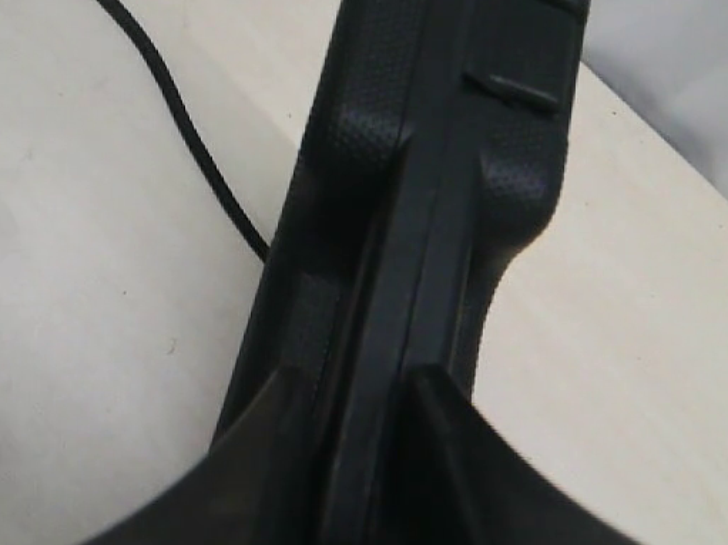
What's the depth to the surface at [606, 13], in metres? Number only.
0.411
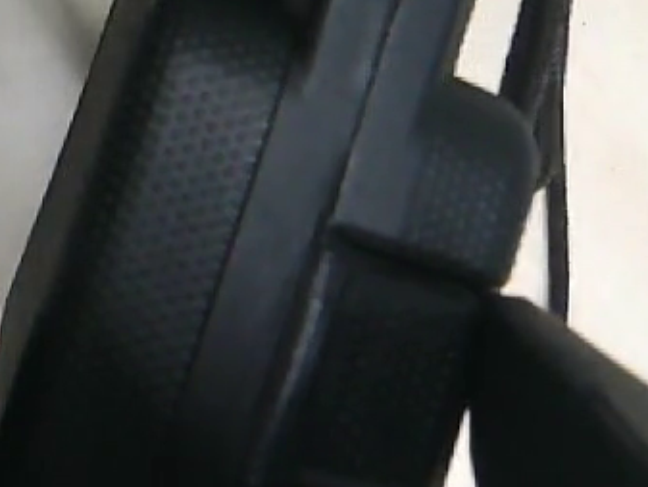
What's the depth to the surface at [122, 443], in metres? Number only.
0.103
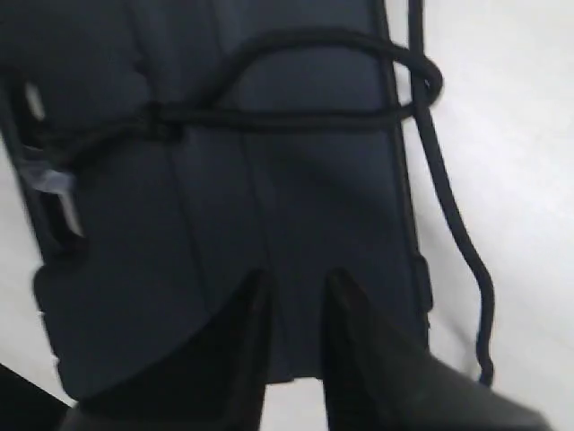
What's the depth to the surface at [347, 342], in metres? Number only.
0.079
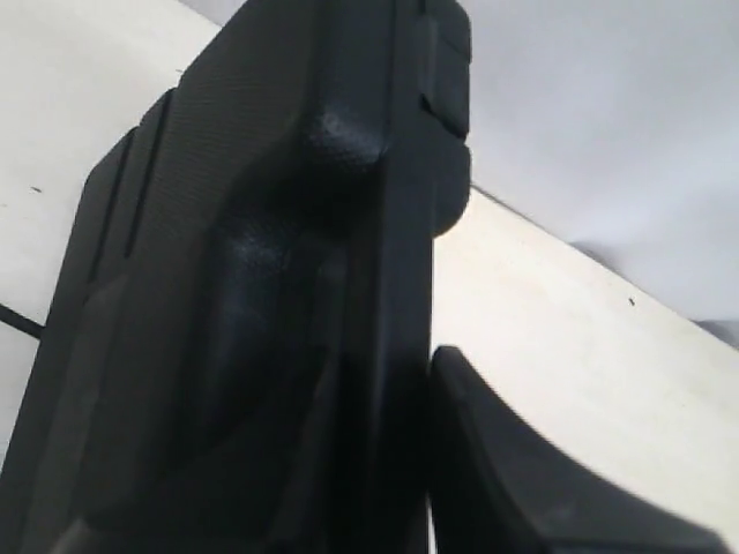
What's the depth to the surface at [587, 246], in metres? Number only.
0.457
